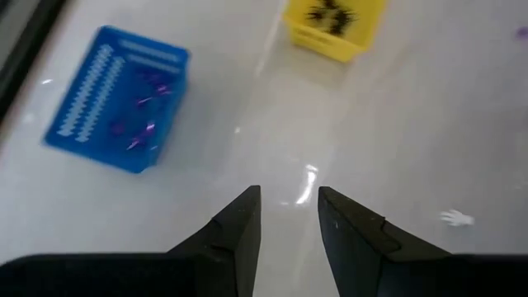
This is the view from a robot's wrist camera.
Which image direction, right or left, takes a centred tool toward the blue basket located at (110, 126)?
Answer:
Left.
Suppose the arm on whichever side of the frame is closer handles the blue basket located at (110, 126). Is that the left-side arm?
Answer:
Yes.
